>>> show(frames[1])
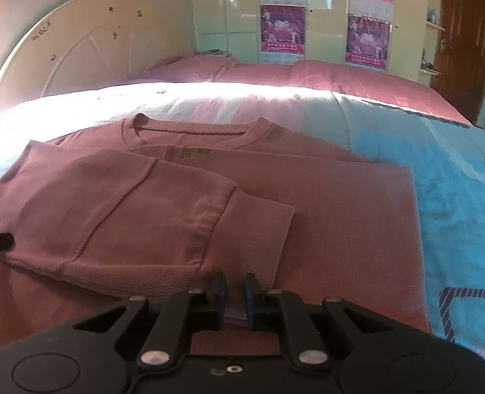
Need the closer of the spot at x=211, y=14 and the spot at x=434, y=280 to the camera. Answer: The spot at x=434, y=280.
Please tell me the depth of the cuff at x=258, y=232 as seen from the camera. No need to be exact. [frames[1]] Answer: About 7 in.
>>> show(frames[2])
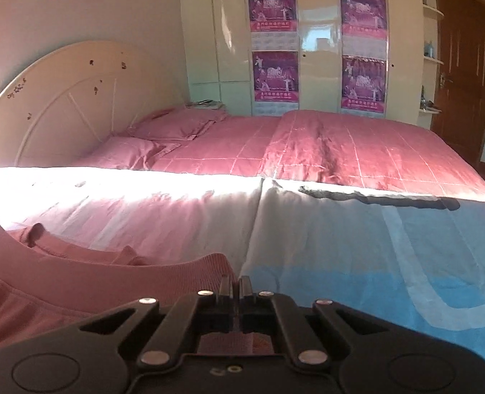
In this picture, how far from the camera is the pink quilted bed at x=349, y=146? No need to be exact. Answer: About 43 in.
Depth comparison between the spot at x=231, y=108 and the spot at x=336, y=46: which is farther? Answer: The spot at x=231, y=108.
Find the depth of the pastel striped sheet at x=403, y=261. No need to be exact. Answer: About 9 in.
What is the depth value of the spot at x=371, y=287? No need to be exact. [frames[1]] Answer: About 6 in.
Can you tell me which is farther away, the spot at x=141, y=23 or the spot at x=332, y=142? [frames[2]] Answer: The spot at x=141, y=23.
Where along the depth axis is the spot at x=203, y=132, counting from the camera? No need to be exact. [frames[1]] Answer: About 13 in.
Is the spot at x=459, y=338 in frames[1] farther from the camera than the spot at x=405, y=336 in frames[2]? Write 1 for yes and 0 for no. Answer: 1
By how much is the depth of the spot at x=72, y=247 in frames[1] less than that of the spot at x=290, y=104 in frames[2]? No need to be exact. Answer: 83 in.
